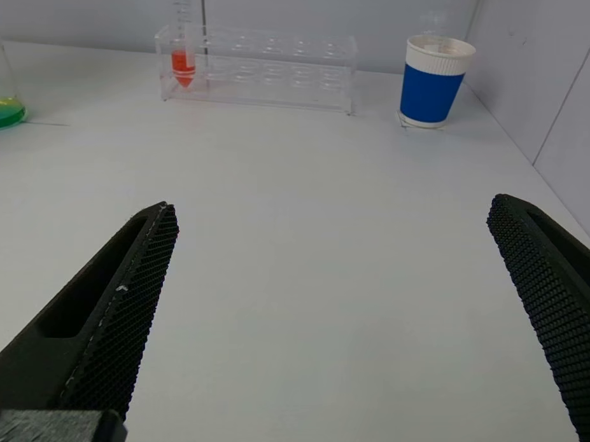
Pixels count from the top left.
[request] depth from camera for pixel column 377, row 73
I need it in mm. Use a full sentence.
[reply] Looking through the camera, pixel column 377, row 73 is about 657 mm away.
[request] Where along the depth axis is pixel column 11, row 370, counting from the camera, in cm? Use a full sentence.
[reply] Seen from the camera, pixel column 11, row 370 lies at a depth of 7.1 cm.
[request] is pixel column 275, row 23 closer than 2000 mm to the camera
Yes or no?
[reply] yes
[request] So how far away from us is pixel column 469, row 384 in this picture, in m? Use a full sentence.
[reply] The range from the camera to pixel column 469, row 384 is 0.235 m.
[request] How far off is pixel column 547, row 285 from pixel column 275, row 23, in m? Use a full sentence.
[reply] Measured point to point, pixel column 275, row 23 and pixel column 547, row 285 are 0.638 m apart.
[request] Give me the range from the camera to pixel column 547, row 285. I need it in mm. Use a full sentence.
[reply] The z-distance from the camera to pixel column 547, row 285 is 90 mm.
